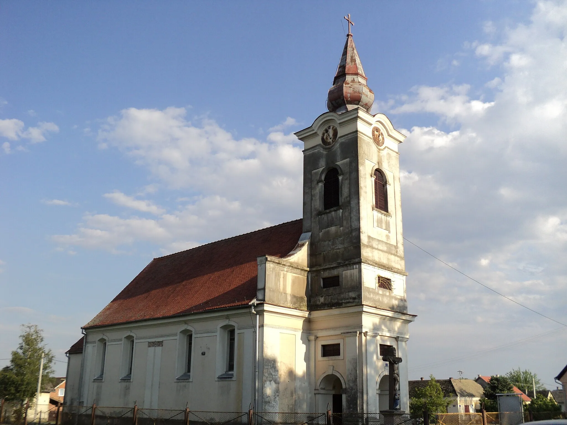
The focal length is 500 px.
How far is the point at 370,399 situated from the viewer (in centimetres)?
2078

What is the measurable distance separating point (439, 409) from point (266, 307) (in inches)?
1127

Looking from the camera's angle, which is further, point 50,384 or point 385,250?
point 50,384

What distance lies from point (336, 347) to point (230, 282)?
6382 millimetres

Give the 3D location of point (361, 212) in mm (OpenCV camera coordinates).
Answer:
(3603, 6, 23172)

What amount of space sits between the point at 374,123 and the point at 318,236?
6374 millimetres

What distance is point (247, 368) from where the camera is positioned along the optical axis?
2150 centimetres

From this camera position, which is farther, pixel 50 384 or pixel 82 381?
pixel 50 384

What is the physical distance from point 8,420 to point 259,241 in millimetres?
21385

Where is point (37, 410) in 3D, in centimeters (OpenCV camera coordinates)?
(-1745, 1404, 3569)

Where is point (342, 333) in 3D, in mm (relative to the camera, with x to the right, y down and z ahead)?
(2592, 5348, 22156)

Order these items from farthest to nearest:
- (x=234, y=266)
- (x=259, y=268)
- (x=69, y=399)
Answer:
(x=69, y=399) → (x=234, y=266) → (x=259, y=268)

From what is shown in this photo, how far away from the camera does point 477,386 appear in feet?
233

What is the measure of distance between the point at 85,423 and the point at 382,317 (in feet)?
59.3

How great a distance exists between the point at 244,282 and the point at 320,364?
17.3 ft

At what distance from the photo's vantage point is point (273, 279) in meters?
22.3

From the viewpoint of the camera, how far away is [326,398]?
22734 mm

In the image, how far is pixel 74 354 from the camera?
33.7 meters

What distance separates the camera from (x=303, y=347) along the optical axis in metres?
23.0

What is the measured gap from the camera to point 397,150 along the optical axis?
2678 centimetres

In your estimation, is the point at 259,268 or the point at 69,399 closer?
the point at 259,268

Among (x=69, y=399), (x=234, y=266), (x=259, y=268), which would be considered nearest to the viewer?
(x=259, y=268)

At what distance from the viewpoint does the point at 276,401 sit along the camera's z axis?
21.0 meters
